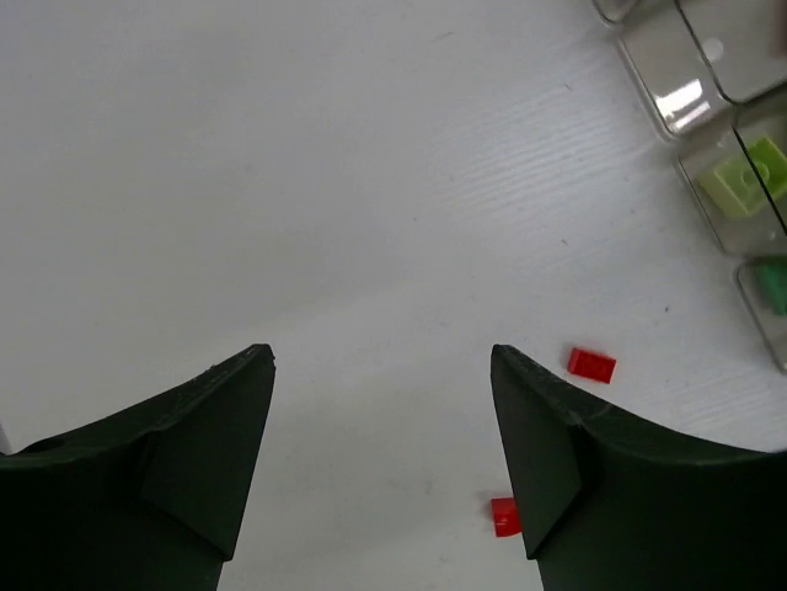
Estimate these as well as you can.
Poking the small red lego near 594,366 so it drifts away from the green brick near 733,187: right or left side, as the camera sees it?
right
Starting from the middle of the photo, should the arm slide left or right to touch the small red lego near 594,366?
right
Trimming the picture strip by strip from its top, does the small red lego near 594,366 survive longer than the green brick near 733,187?
yes
If the green brick near 733,187 had to be moved to sit on the centre marker, should it go right or left?
left
